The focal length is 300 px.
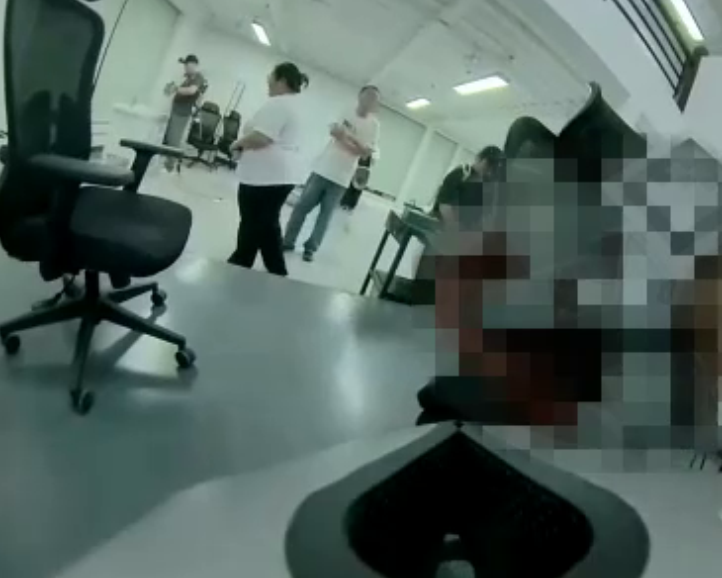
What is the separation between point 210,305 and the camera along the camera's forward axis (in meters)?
1.400

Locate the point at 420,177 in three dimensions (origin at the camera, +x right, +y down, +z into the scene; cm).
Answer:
(106.7, -217.1, 550.6)

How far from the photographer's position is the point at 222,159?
5721mm

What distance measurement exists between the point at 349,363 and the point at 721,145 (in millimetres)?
3543

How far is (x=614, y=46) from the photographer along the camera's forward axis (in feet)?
4.244

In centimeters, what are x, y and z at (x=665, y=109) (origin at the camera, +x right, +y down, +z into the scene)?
(264.7, -171.0, 153.7)

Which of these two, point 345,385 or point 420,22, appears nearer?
point 345,385

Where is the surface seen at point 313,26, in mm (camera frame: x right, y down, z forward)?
(-941, -3725, 3636)

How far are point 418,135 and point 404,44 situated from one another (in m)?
2.378

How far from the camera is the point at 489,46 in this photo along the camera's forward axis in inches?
93.46

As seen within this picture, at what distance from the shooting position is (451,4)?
76.94 inches

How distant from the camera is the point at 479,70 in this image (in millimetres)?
2930

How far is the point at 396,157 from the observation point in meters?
5.670

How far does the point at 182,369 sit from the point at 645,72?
353.1 cm

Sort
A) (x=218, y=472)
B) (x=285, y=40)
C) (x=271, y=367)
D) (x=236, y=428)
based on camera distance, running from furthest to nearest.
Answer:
(x=285, y=40), (x=271, y=367), (x=236, y=428), (x=218, y=472)

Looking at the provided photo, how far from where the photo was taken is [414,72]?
12.673 ft

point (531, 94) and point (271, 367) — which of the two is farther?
point (531, 94)

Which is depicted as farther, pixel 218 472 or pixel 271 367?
pixel 271 367

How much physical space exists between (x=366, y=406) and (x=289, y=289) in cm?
91.6

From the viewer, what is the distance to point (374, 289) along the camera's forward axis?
88.66 inches

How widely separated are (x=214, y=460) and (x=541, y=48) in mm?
3558

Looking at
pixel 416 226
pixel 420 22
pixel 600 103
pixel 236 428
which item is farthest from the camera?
pixel 420 22

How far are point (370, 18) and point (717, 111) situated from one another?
392.1 cm
